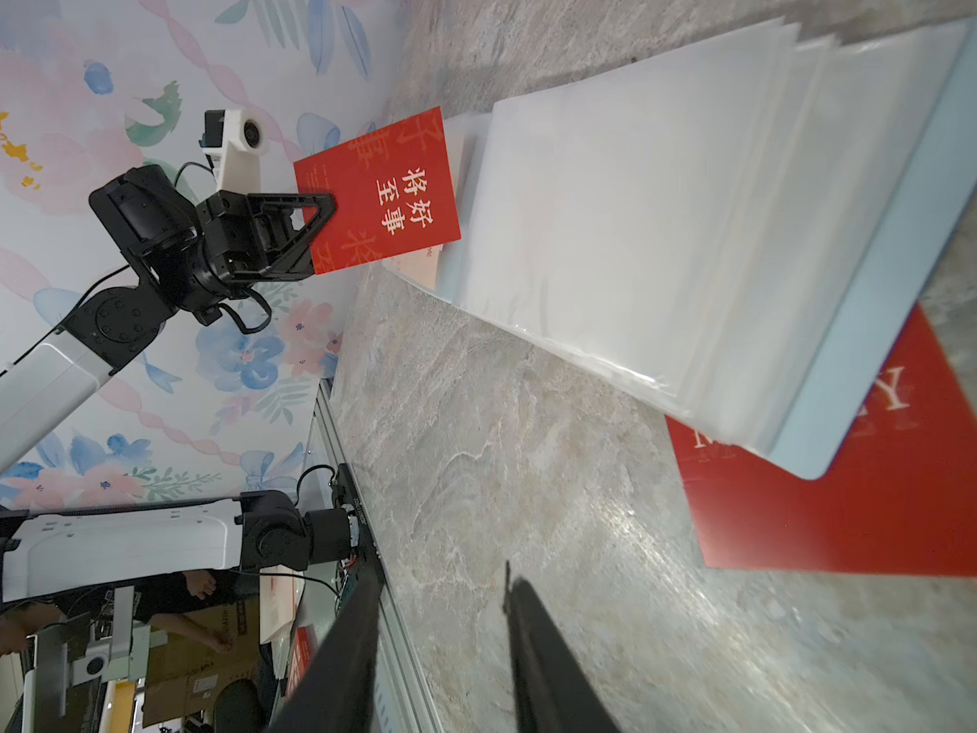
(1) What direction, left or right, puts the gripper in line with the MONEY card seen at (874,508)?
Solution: Right
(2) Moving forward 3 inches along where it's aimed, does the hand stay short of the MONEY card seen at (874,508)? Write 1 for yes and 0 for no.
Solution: 0
